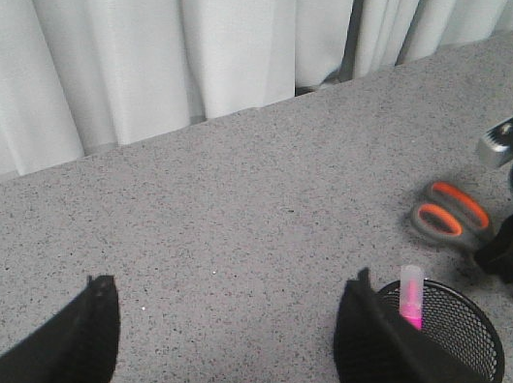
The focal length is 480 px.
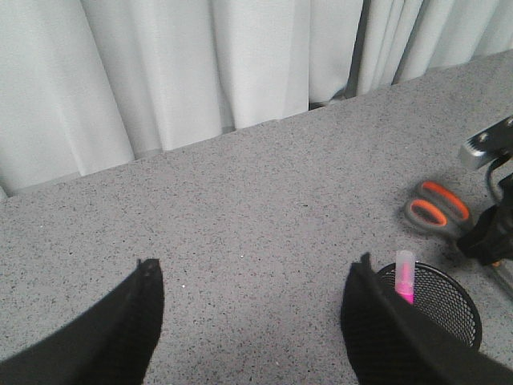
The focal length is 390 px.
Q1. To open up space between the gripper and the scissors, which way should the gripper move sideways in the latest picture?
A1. left

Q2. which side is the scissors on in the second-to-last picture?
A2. right

